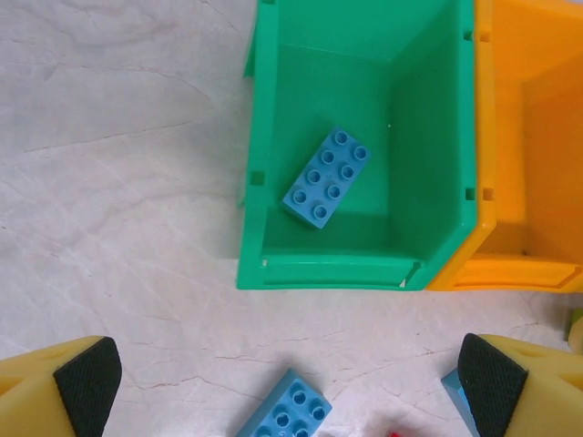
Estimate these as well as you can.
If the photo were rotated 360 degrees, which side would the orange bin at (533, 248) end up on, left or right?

Right

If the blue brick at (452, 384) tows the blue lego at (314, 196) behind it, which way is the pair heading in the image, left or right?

Right

